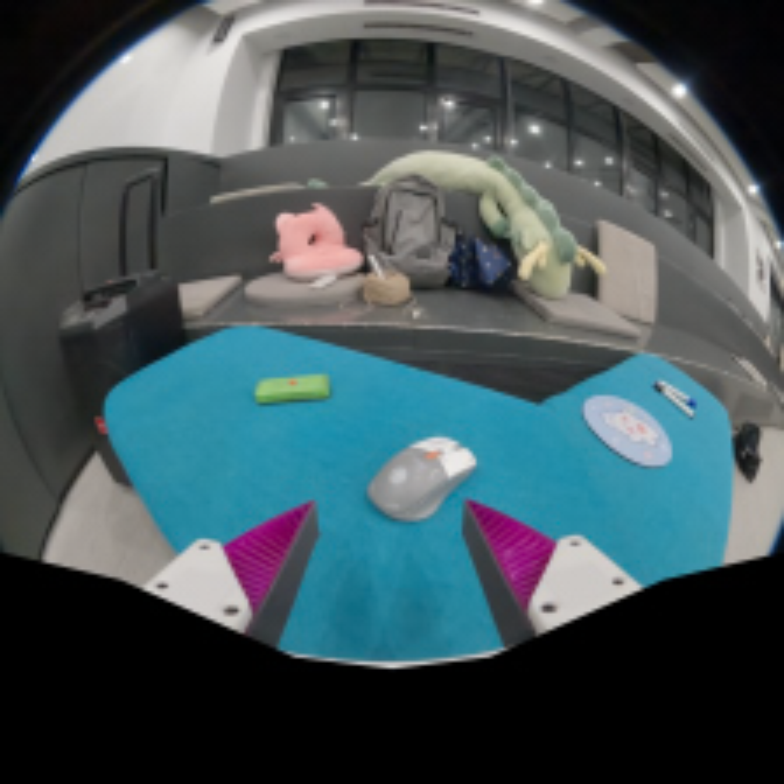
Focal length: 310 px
1. For my lab report, what is the width of the grey mouse?
2.5in
